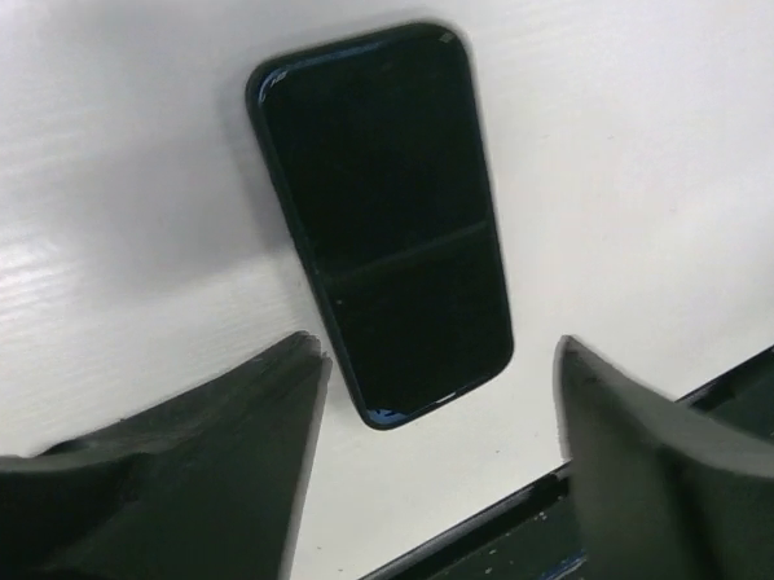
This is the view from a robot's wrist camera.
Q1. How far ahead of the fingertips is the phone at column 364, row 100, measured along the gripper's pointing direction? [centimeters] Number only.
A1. 7.9

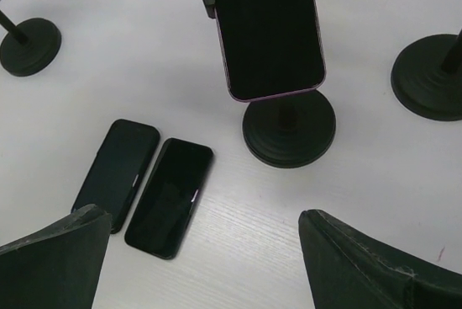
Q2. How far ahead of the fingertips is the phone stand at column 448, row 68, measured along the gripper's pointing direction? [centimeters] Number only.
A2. 26.7

